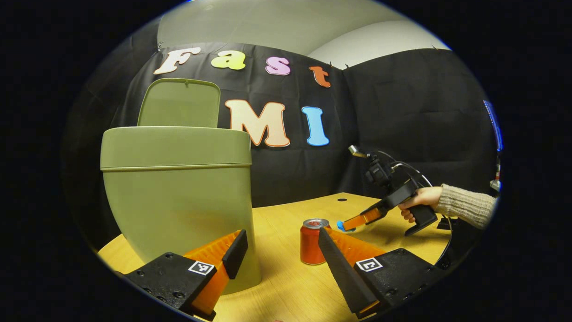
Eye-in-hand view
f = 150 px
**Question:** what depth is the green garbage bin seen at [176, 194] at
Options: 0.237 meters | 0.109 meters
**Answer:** 0.109 meters

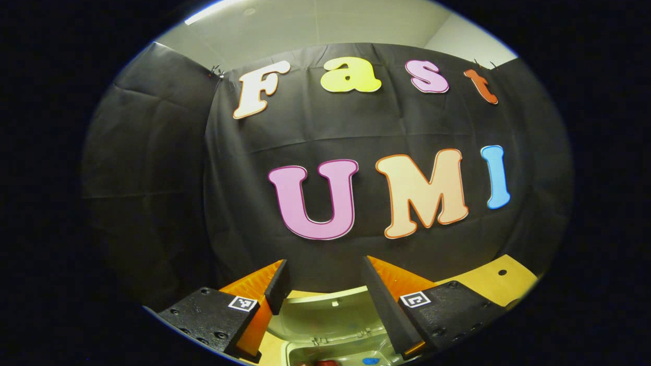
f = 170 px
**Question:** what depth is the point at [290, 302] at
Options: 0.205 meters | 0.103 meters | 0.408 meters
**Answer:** 0.103 meters

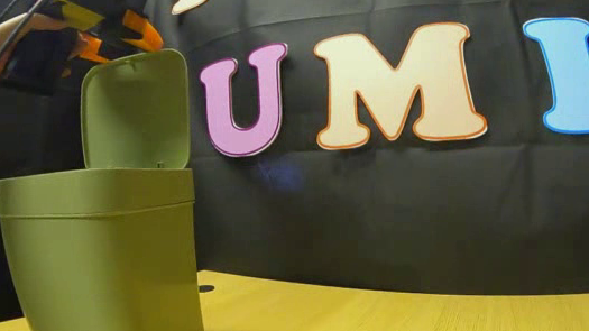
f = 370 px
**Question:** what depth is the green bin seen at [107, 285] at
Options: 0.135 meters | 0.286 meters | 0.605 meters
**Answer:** 0.286 meters

